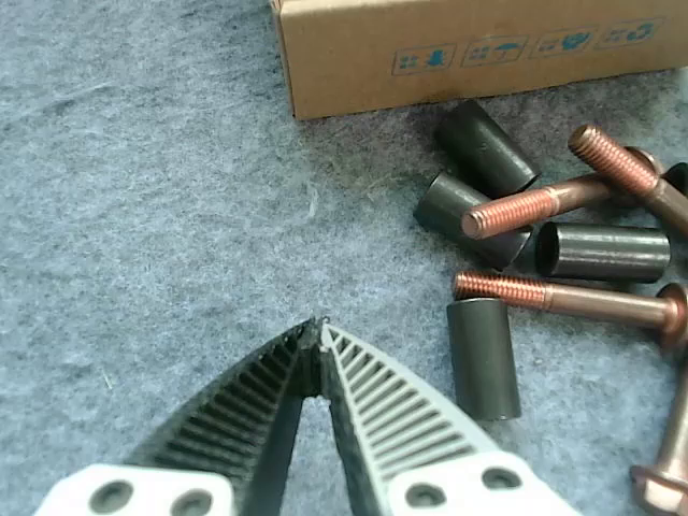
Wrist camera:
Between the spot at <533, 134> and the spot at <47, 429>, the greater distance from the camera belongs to the spot at <533, 134>.
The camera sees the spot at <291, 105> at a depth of 163 mm.
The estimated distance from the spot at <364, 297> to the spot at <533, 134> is 83 mm.
